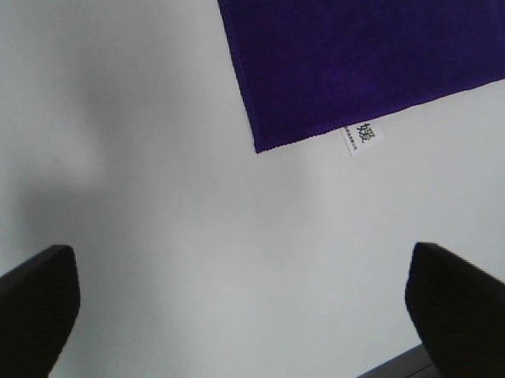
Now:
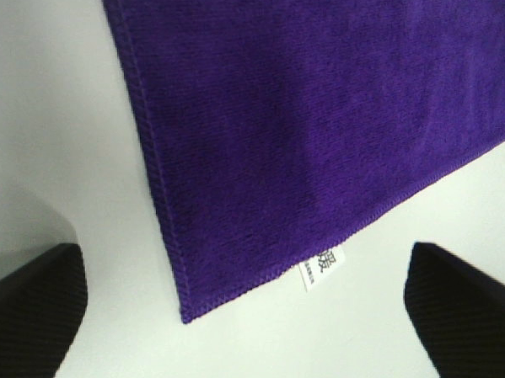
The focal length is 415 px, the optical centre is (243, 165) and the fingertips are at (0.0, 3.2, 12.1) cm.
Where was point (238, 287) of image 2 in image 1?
[293, 135]
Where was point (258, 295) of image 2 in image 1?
[311, 147]
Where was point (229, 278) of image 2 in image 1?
[287, 127]
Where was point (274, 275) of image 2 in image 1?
[320, 132]
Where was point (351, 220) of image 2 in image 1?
[382, 103]
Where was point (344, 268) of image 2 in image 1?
[382, 144]
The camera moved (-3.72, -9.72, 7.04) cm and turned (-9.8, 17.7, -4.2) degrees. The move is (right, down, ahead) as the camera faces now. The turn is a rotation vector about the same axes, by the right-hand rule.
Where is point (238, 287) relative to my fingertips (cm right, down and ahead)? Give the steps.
Same point in image 1: (293, 135)
Lens distortion: small
With the camera's turn undone = (293, 135) rotated by (9.8, -17.7, 4.2) degrees = (168, 60)
Parallax in y = 60 - 287 = -227 px
Pixels from centre = 60 - 165 = -105 px
Depth = (focal length · move down - pixels from centre · move ahead) / parallax = (415 · (-9.72) - (-105) · 7.04) / (-227) = (-4033.8 - (-739.2)) / (-227) = -3294.6 / (-227) = 14.5 cm
Right of the camera = (x - centre x) · depth / focal length = (238 - 243) · 14.5 / 415 = -0.2 cm
Down from the camera = (y - centre y) · depth / focal length = (287 - 165) · 14.5 / 415 = 4.3 cm
Offset = (right, down, depth) - fingertips = (-0.2, 4.3, 14.5) - (0.0, 3.2, 12.1) = (-0.2, 1.1, 2.4) cm
Between the fingers? no
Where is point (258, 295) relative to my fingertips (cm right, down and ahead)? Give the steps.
Same point in image 1: (311, 147)
Lens distortion: small
With the camera's turn undone = (311, 147) rotated by (9.8, -17.7, 4.2) degrees = (185, 75)
Parallax in y = 75 - 295 = -220 px
Pixels from centre = 75 - 165 = -90 px
Depth = (focal length · move down - pixels from centre · move ahead) / parallax = (415 · (-9.72) - (-90) · 7.04) / (-220) = (-4033.8 - (-633.6)) / (-220) = -3400.2 / (-220) = 15.5 cm
Right of the camera = (x - centre x) · depth / focal length = (258 - 243) · 15.5 / 415 = 0.6 cm
Down from the camera = (y - centre y) · depth / focal length = (295 - 165) · 15.5 / 415 = 4.9 cm
Offset = (right, down, depth) - fingertips = (0.6, 4.9, 15.5) - (0.0, 3.2, 12.1) = (0.6, 1.7, 3.4) cm
Between the fingers? no
